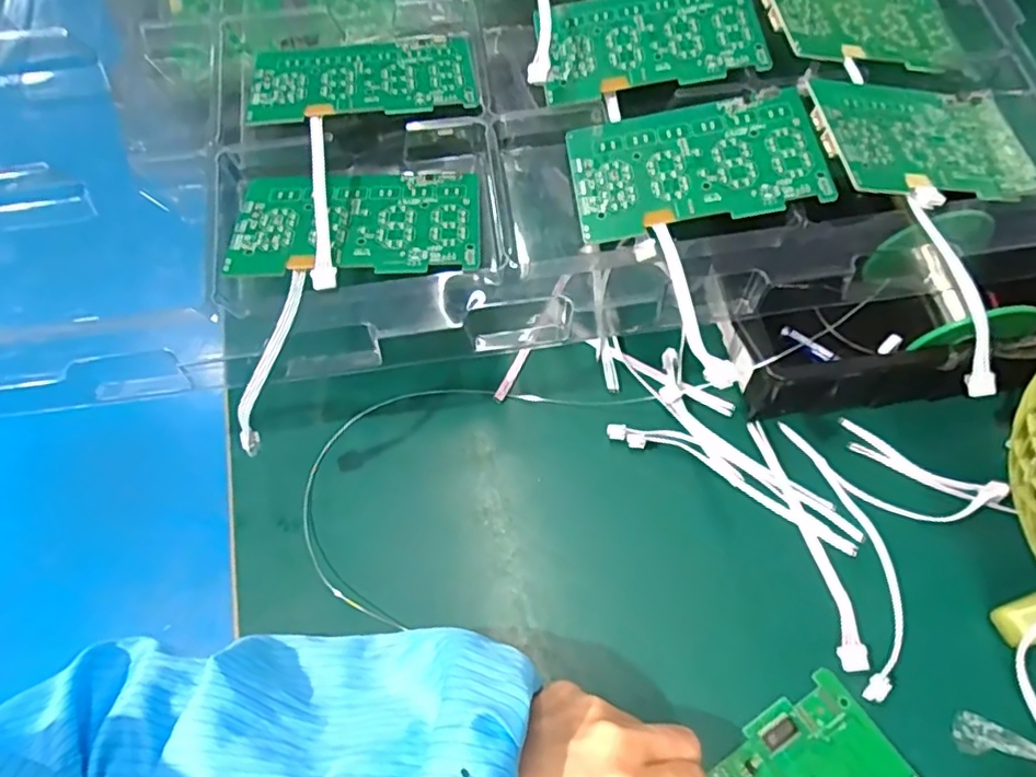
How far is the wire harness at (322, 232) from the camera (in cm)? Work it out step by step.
Endpoints: (321, 116), (322, 290)
Physical span ≈ 9.4 cm
Span in pixels = sqrt((322 - 321)^2 + (290 - 116)^2) = 174 px
Focal length ≈ 650 px
Depth = focal length * physical span / span in pixels = 650 * 9.4 / 174 = 35.1 cm
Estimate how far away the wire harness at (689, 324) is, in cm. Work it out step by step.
Endpoints: (651, 225), (730, 386)
Physical span ≈ 8.6 cm
Span in pixels = sqrt((730 - 651)^2 + (386 - 225)^2) = 179 px
Depth = focal length * physical span / span in pixels = 650 * 8.6 / 179 = 31.2 cm
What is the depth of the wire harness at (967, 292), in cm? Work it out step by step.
Endpoints: (921, 176), (990, 396)
Physical span ≈ 11.6 cm
Span in pixels = sqrt((990 - 921)^2 + (396 - 176)^2) = 231 px
Depth = focal length * physical span / span in pixels = 650 * 11.6 / 231 = 32.6 cm
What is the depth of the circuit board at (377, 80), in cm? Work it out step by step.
Endpoints: (250, 90), (475, 71)
Physical span ≈ 13.6 cm
Span in pixels = sqrt((475 - 250)^2 + (90 - 71)^2) = 226 px
Depth = focal length * physical span / span in pixels = 650 * 13.6 / 226 = 39.1 cm
